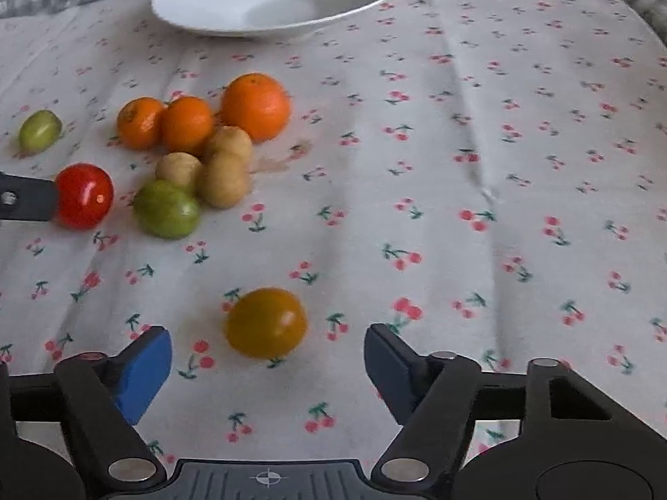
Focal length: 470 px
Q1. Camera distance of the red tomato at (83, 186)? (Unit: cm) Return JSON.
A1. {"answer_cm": 23.5}

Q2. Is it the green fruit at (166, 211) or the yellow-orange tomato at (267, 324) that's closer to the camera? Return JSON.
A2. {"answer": "yellow-orange tomato"}

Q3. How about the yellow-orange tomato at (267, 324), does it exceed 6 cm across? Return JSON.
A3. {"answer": false}

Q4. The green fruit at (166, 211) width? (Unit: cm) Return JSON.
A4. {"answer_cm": 3.5}

